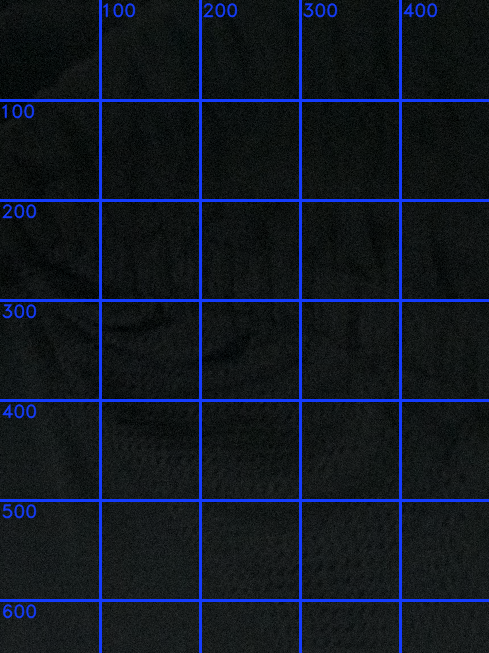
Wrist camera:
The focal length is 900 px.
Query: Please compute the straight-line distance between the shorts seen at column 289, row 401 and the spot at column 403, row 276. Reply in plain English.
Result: My estimate is 2.8 cm.
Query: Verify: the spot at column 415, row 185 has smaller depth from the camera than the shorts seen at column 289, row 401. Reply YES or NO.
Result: YES
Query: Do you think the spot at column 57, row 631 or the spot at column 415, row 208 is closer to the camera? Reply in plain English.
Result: Looks like the spot at column 415, row 208.
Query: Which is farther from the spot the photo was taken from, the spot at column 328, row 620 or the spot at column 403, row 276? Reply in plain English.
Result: The spot at column 328, row 620.
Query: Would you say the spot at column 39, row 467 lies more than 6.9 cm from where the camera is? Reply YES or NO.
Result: YES
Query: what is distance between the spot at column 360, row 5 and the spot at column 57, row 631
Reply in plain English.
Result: Somewhere around 12.5 cm.
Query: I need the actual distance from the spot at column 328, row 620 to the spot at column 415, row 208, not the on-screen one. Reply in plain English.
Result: They're about 7.1 cm apart.
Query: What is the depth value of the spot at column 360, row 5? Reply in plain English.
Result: Approximately 10.2 cm.
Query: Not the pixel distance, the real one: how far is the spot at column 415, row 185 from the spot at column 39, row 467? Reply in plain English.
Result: Roughly 8.2 cm.
